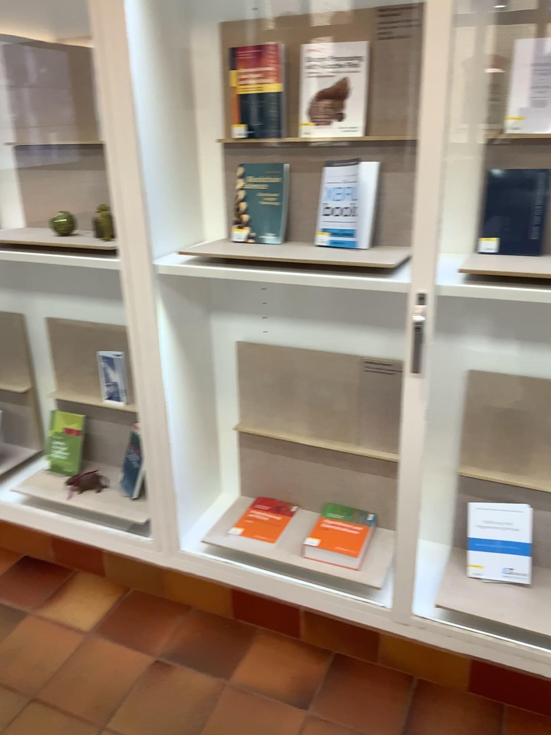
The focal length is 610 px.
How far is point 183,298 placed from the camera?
2059 mm

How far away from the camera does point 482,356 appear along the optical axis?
176 cm

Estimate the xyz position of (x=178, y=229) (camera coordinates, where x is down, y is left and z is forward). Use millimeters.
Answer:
(-383, 284, 1799)

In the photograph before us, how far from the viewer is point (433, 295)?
167 cm

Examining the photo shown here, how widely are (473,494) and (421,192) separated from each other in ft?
3.23

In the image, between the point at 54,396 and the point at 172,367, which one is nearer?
the point at 172,367

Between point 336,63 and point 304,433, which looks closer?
point 336,63

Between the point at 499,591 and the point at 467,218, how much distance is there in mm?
1065

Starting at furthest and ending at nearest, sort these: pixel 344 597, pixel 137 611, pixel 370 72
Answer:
pixel 137 611 > pixel 344 597 > pixel 370 72

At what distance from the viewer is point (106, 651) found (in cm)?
187

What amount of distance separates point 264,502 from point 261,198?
1.07m

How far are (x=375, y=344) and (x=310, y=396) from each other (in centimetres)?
29

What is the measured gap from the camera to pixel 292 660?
1812 mm

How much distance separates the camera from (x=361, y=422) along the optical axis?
196 cm

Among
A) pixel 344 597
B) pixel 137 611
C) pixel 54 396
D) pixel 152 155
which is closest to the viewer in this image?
pixel 152 155

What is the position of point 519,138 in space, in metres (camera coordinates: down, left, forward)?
(-0.54, -0.60, 1.50)

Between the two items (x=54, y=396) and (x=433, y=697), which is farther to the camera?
(x=54, y=396)

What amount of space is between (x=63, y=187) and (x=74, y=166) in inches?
3.1

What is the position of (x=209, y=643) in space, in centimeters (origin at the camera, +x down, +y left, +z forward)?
(88, 20, 189)

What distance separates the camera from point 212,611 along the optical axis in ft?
6.59

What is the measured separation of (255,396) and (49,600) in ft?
3.24

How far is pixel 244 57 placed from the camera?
1.71m

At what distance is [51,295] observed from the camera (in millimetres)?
2330
